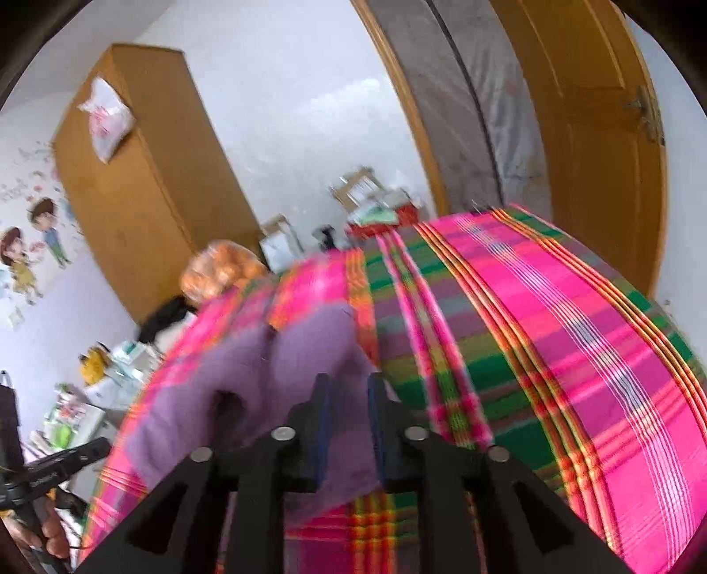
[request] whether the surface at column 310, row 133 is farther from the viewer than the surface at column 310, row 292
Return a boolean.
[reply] True
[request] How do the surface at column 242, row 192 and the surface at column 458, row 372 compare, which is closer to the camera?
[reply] The surface at column 458, row 372.
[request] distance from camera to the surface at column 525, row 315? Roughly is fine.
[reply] Roughly 227 millimeters.
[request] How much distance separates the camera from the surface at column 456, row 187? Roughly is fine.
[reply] Roughly 1410 millimeters.
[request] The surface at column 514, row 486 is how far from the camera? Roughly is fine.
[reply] Roughly 53 millimeters.
